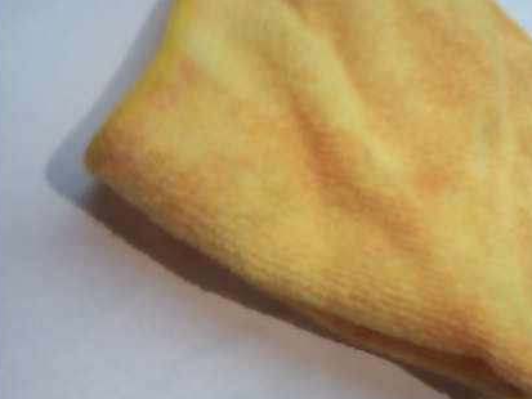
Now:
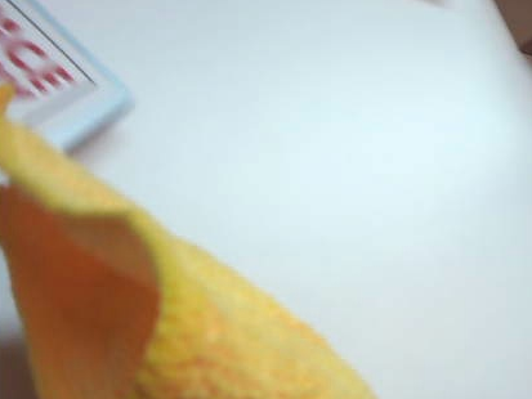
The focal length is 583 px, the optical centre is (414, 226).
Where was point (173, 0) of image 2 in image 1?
out of view
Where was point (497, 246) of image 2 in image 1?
out of view
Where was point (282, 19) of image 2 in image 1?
out of view
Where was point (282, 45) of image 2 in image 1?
out of view
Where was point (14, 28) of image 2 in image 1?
out of view
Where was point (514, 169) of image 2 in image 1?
out of view
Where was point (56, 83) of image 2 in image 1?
out of view
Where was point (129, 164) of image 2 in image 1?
out of view
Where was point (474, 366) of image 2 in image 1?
out of view
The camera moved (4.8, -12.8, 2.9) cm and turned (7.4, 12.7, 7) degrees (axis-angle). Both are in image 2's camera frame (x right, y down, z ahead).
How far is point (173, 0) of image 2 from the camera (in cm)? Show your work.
Match in image 1: out of view, so can't triangulate
Depth by eye ≈ 33.4 cm
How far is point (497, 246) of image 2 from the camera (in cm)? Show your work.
Match in image 1: out of view, so can't triangulate
Depth by eye ≈ 48.3 cm
